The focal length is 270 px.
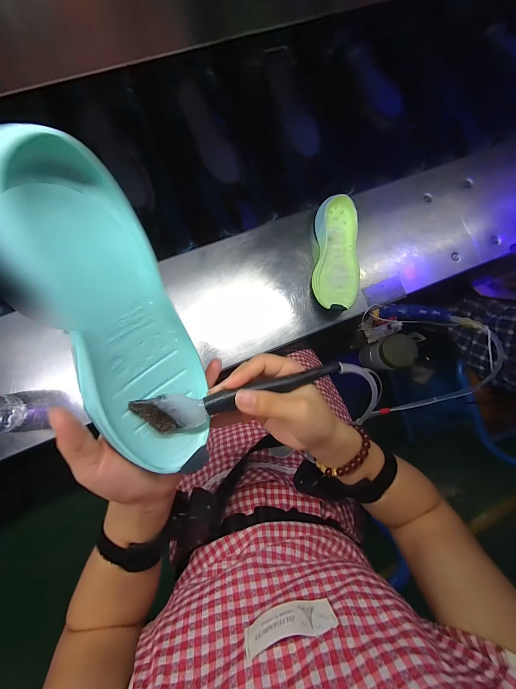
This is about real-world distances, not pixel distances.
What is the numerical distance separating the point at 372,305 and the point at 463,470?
112.8 cm

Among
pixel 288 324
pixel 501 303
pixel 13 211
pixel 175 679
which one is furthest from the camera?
pixel 501 303

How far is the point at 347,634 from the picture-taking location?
17.7 centimetres

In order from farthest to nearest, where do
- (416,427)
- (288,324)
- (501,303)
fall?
(416,427) > (501,303) > (288,324)

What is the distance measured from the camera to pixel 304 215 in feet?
1.858

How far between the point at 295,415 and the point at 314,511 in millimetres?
216

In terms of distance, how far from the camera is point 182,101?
1.803 ft

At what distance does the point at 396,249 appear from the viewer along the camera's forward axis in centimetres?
59.0

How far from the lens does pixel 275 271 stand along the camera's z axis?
54.3 cm

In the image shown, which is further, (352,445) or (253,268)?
(253,268)

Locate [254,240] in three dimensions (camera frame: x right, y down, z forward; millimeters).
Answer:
(-7, -207, 549)

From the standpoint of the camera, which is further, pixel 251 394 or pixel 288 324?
pixel 288 324

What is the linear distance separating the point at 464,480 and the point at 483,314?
88.0 cm

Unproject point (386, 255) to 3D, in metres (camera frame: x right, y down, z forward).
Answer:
(0.273, -0.189, 0.584)

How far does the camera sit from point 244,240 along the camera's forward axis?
54.6 centimetres

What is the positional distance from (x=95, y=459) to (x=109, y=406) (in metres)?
0.036

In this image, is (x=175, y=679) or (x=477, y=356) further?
(x=477, y=356)

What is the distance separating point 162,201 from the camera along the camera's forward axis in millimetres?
570

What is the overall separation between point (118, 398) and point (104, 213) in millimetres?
123

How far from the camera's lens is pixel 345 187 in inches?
24.57

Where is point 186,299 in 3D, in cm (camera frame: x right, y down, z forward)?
(-13.4, -8.4, 51.3)

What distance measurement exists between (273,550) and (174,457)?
5.91 inches

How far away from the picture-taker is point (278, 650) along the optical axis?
174mm
